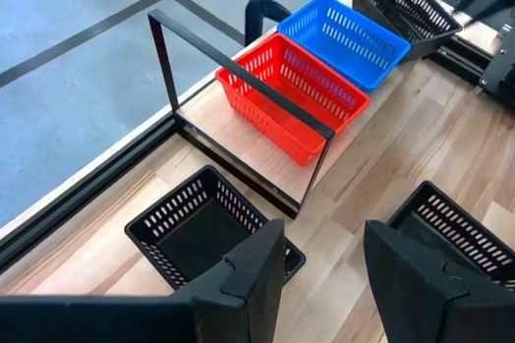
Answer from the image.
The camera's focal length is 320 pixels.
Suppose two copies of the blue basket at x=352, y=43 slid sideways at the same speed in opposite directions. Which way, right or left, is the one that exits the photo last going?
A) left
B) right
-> A
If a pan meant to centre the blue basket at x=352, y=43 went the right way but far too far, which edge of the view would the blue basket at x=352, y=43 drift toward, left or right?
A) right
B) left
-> B
